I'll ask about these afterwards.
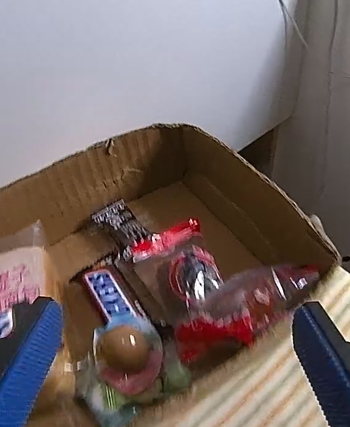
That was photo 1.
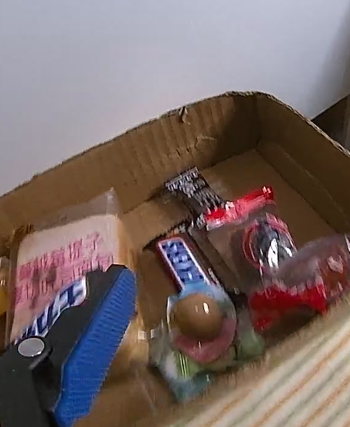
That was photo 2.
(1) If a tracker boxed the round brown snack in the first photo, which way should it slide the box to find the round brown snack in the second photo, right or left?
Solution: right
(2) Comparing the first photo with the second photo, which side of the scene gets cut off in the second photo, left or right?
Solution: right
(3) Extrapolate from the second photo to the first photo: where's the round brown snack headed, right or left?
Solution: left
